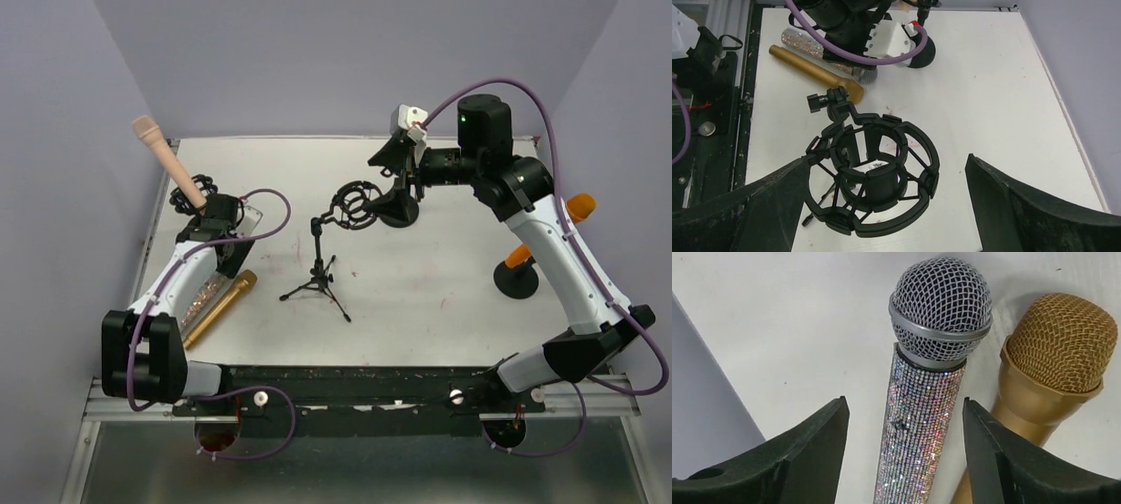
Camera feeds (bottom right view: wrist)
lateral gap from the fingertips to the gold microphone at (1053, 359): right: 63mm
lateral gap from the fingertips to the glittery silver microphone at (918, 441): right: 5mm
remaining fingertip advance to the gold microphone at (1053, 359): 17mm
